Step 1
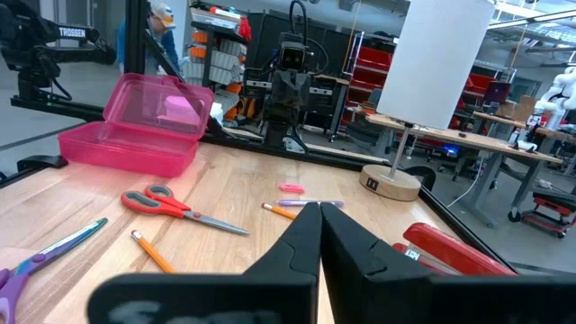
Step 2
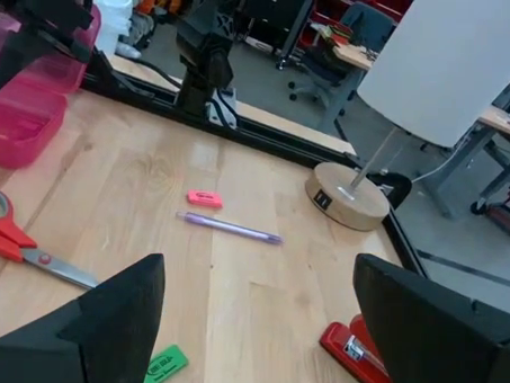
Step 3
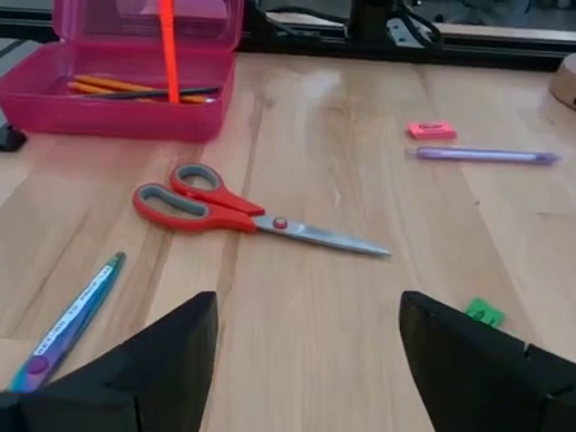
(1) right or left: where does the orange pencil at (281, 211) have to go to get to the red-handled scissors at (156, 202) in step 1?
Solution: left
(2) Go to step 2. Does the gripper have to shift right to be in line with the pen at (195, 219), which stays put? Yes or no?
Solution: No
